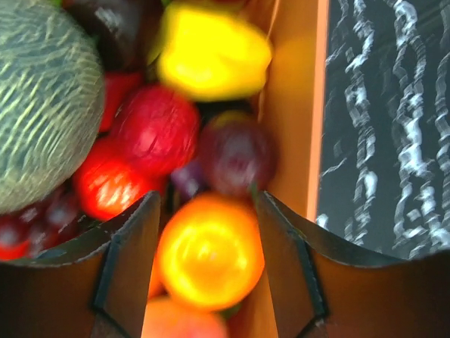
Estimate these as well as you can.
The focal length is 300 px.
1. The basket at (295, 88) and the orange fruit at (208, 255), which one is more close to the robot fingers?
A) the orange fruit
B) the basket
A) the orange fruit
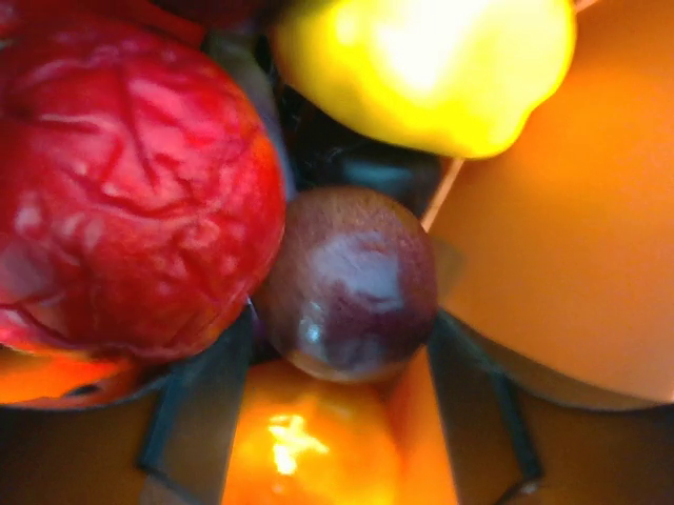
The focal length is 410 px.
2. The dark plum at (353, 276) and the red fruit at (127, 179), which one is more close to the robot fingers?
A) the dark plum
B) the red fruit
A) the dark plum
